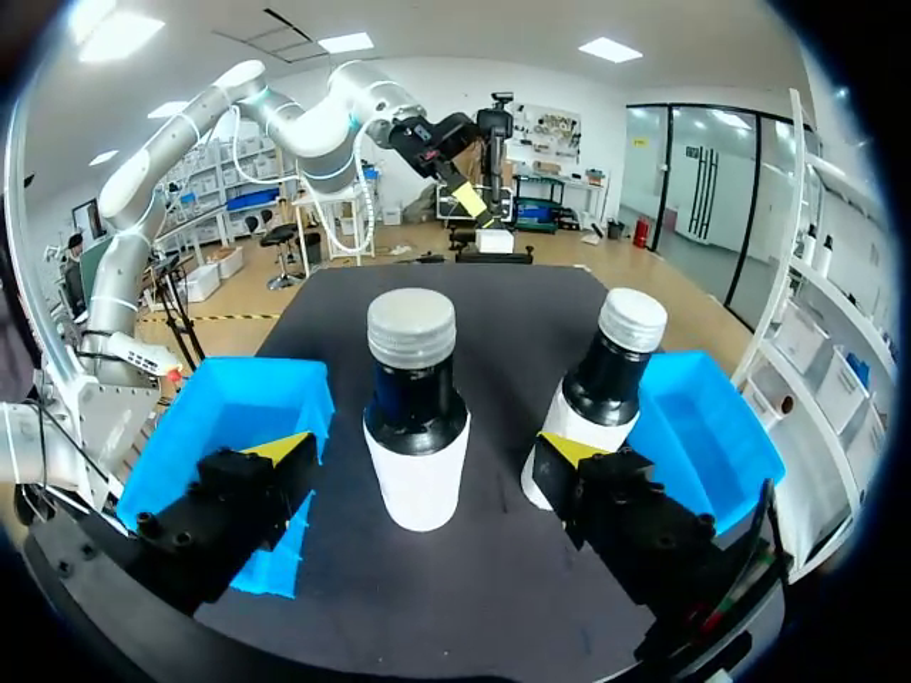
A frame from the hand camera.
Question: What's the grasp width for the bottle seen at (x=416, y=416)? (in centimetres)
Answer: Approximately 5.7 cm.

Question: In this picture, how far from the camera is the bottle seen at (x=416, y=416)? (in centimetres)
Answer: Approximately 14.1 cm.

